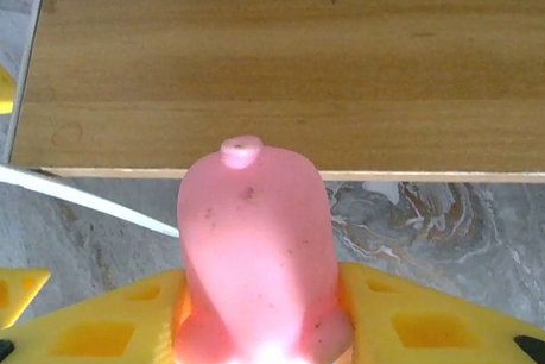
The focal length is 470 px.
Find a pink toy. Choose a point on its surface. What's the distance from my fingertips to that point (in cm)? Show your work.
Where the fingertips would meet: at (263, 290), depth ≈ 9.3 cm
Pink toy: at (265, 321), depth ≈ 7.7 cm
Forward = object depth - fingertip depth = 7.7 - 9.3 = -1.6 cm
Right of the fingertips ≈ 0.0 cm
Down from the fingertips ≈ -0.1 cm
Total distance = sqrt(forward^2 + right^2 + down^2) = sqrt((-1.6)^2 + 0.0^2 + (-0.1)^2) = 1.6 cm
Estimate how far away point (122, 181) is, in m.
0.28
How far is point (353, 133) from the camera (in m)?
0.11
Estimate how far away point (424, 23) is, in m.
0.12
